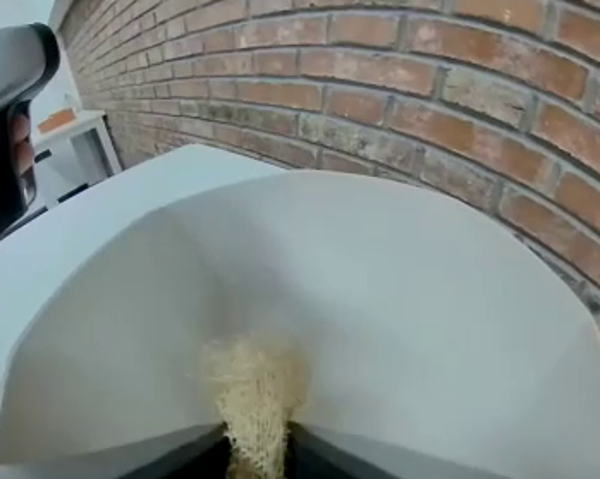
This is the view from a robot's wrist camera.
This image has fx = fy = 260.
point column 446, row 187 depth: 396 mm
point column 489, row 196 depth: 354 mm
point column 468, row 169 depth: 361 mm
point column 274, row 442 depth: 82 mm
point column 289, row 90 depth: 506 mm
